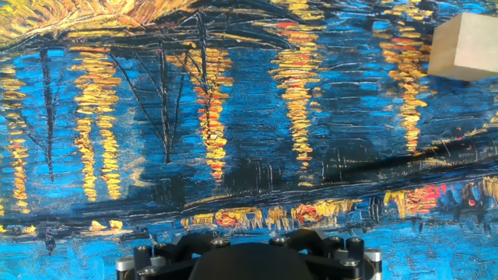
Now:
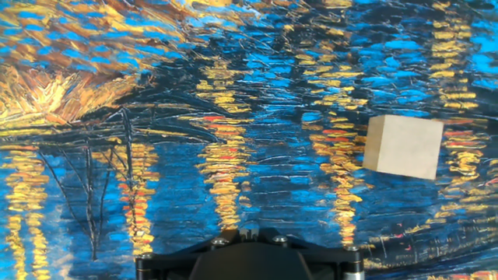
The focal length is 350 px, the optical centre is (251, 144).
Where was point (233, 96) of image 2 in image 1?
[307, 3]
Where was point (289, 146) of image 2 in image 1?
[360, 53]
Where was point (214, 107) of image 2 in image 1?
[288, 14]
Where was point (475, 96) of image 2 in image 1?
out of view
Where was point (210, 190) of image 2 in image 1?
[282, 96]
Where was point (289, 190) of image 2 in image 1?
[359, 96]
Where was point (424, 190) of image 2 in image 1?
[482, 97]
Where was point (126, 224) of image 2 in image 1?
[200, 127]
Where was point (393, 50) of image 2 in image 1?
out of view
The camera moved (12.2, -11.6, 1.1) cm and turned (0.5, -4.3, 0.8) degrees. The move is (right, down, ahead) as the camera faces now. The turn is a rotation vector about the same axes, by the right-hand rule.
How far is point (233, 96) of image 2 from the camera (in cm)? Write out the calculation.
In image 1: (307, 3)
Lens distortion: small
Without the rotation = (307, 3) rotated by (-0.5, 4.3, -0.8) degrees = (332, 4)
Parallax in x = 332 - 233 = 99 px
Pixels from centre = 332 - 251 = 81 px
Depth = (focal length × move right - pixels from centre × move ahead) / parallax = (350 × 12.2 - 81 × 1.1) / 99 = (4270 - 89.1) / 99 = 4180.9 / 99 = 42.2 cm
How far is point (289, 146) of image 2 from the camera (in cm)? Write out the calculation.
In image 1: (360, 53)
Lens distortion: small
Without the rotation = (360, 53) rotated by (-0.5, 4.3, -0.8) degrees = (388, 52)
Parallax in x = 388 - 289 = 99 px
Pixels from centre = 388 - 251 = 137 px
Depth = (focal length × move right - pixels from centre × move ahead) / parallax = (350 × 12.2 - 137 × 1.1) / 99 = (4270 - 150.7) / 99 = 4119.3 / 99 = 41.6 cm
